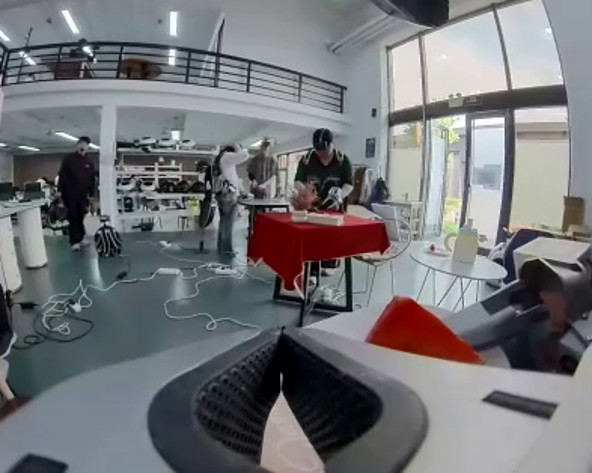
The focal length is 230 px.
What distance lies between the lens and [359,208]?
14.371 feet

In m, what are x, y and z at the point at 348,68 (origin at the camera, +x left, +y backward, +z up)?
(-1.387, -4.797, 4.150)

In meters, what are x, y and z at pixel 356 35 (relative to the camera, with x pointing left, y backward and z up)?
(-1.448, -3.981, 4.470)

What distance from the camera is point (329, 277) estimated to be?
8.041 feet

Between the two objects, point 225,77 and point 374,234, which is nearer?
point 374,234

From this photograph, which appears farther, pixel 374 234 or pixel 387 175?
pixel 387 175

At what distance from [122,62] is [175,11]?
228.9cm

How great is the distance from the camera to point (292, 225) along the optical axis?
4.321ft

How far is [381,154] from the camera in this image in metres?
4.583

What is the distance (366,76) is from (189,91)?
3.892m

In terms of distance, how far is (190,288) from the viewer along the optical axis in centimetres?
192.2

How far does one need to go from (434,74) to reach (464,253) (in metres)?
4.415

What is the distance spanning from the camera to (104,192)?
299.9 cm

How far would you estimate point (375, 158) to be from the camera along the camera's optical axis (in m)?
4.645

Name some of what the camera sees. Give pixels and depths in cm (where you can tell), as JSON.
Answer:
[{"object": "wedge", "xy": [419, 332]}, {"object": "red table", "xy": [314, 241], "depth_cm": 128.3}]

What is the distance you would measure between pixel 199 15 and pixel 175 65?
7.248 feet

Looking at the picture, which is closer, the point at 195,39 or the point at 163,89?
the point at 163,89

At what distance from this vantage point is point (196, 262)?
8.259 ft
